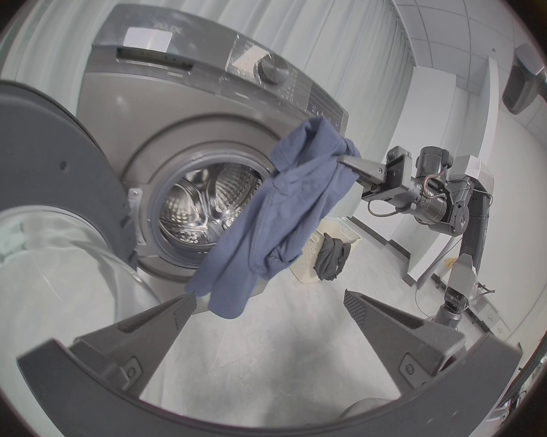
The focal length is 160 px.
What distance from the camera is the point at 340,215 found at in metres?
2.254

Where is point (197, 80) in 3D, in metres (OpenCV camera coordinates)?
(-0.113, -0.208, 0.173)

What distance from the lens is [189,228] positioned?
608 mm

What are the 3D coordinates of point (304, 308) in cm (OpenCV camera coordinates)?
(16.7, 48.0, 77.5)

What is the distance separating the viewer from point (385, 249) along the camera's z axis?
79.38 inches

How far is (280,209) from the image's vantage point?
0.682 feet

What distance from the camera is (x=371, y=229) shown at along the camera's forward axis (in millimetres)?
2285

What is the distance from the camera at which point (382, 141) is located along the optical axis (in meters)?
1.780

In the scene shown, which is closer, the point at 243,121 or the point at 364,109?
the point at 243,121

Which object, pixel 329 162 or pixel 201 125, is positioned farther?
pixel 201 125

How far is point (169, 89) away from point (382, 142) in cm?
247.0

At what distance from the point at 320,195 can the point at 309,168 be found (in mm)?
38

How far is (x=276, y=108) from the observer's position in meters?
0.270

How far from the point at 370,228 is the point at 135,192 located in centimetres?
274.9

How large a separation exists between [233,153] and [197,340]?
63.8cm

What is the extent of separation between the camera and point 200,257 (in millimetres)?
417
